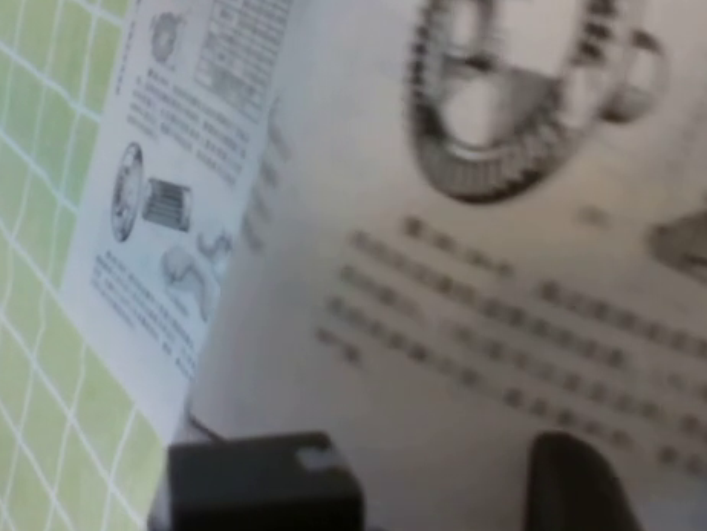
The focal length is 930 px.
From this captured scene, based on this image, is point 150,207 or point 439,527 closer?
point 439,527

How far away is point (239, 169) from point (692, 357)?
0.147 metres

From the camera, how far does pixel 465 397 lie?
0.144 metres

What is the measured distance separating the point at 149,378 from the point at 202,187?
0.224ft

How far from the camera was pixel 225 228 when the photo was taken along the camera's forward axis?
25.4 cm

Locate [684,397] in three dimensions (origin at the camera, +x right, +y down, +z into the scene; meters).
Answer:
(0.045, 0.018, 0.130)

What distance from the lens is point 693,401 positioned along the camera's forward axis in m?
0.129

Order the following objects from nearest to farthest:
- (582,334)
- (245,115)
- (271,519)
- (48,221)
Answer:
1. (271,519)
2. (582,334)
3. (245,115)
4. (48,221)

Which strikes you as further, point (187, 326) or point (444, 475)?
point (187, 326)

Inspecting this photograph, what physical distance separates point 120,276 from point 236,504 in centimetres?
22.7

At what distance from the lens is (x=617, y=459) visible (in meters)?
0.133

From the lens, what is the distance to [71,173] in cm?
34.4

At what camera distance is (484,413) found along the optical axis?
0.143 m

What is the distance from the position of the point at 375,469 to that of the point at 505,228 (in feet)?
0.148

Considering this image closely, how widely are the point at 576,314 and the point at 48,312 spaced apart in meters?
0.272

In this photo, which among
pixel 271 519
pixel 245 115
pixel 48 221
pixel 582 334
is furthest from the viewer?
pixel 48 221

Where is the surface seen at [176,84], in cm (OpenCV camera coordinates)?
(-5.4, -5.5, 28.1)

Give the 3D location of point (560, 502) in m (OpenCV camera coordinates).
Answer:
(0.021, 0.025, 0.099)

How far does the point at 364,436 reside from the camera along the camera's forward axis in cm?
15.5

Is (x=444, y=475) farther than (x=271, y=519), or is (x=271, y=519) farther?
(x=444, y=475)

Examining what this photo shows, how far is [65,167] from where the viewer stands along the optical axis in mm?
349

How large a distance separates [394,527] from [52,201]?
250 mm

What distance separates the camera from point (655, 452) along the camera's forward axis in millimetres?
131
